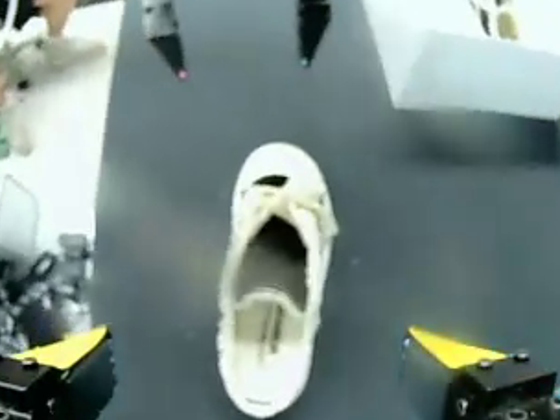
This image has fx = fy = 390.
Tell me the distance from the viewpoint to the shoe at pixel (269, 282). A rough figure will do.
32 centimeters
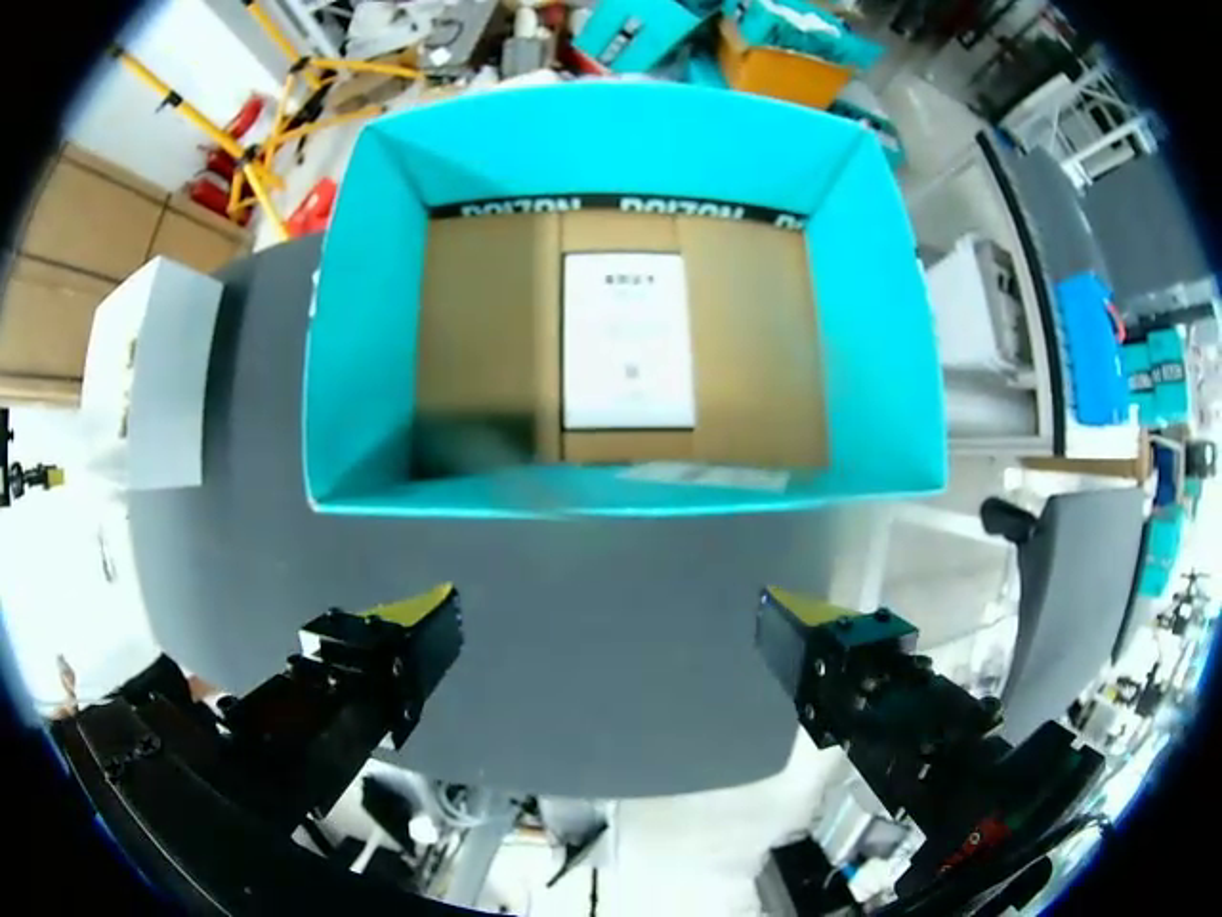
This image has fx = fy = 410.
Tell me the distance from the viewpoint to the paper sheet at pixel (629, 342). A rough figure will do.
35 centimeters
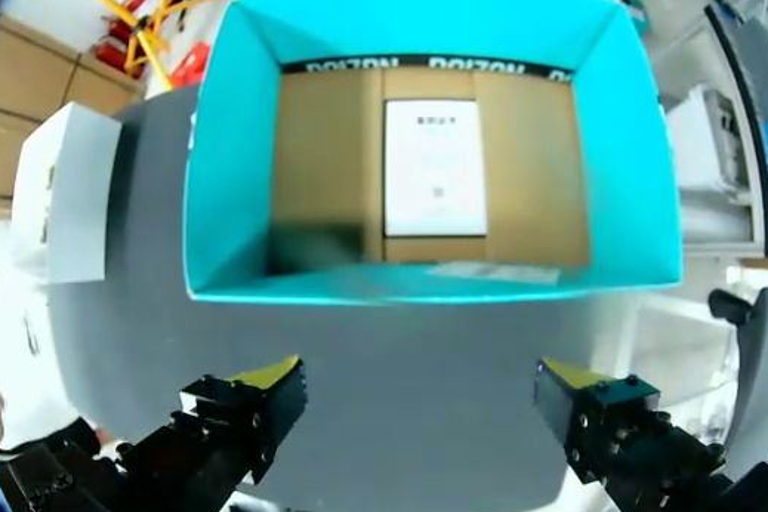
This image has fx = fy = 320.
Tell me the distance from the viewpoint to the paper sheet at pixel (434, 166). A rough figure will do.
35 centimeters
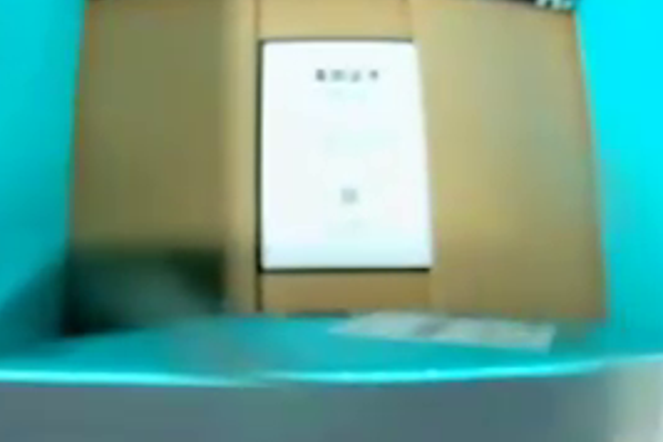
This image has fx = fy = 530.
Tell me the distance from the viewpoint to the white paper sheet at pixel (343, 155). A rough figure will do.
35 centimeters
